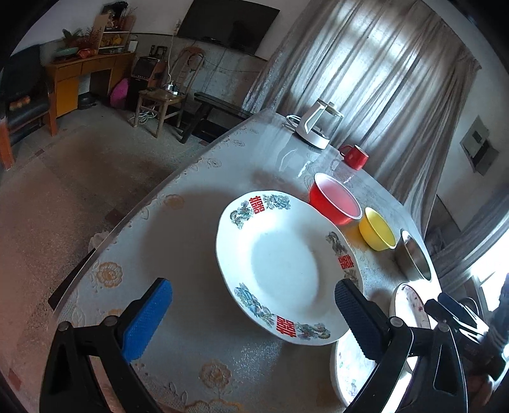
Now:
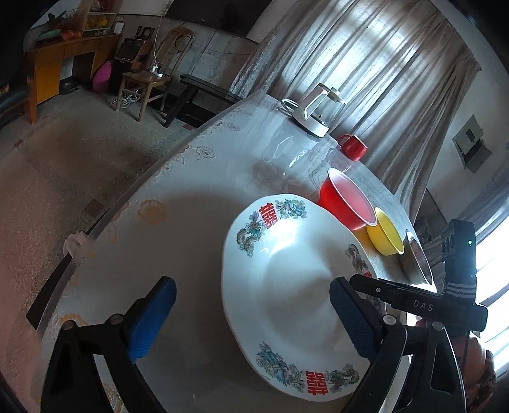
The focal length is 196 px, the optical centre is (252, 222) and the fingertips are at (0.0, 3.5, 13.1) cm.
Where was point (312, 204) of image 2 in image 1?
[297, 200]
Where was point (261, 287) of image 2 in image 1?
[248, 254]
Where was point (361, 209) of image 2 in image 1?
[347, 206]
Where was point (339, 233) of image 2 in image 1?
[320, 222]
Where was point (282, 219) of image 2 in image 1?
[268, 208]
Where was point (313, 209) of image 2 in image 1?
[296, 203]
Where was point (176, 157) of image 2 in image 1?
[191, 166]
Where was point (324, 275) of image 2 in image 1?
[305, 254]
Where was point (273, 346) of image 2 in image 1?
[252, 291]
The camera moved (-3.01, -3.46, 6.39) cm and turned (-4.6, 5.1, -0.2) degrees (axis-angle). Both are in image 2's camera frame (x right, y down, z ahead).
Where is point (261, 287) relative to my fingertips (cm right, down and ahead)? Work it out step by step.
In image 1: (248, 254)
Lens distortion: small
With the camera's turn undone = (248, 254) rotated by (4.6, -5.1, 0.2) degrees = (231, 238)
Shift in y = 238 - 287 = -49 px
Pixels from centre = 238 - 222 = 16 px
Depth = (focal length * move down - pixels from centre * move ahead) / shift = (196 * (-3.46) - 16 * 6.39) / (-49) = (-678.16 - 102.24) / (-49) = -780.4 / (-49) = 15.9 cm
Right of the camera: about 0.8 cm
Down from the camera: about 5.5 cm
Offset = (right, down, depth) - fingertips = (0.8, 5.5, 15.9) - (0.0, 3.5, 13.1) = (0.8, 2.0, 2.8) cm
Between the fingers? no
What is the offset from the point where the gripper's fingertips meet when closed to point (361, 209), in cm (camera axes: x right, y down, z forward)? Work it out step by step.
In image 1: (347, 206)
Lens distortion: too large to triangulate
Estimated depth: about 30.5 cm
Right of the camera: about 19.1 cm
Down from the camera: about -2.2 cm
Offset = (right, down, depth) - fingertips = (19.1, -2.2, 30.5) - (0.0, 3.5, 13.1) = (19.1, -5.7, 17.4) cm
Between the fingers? no
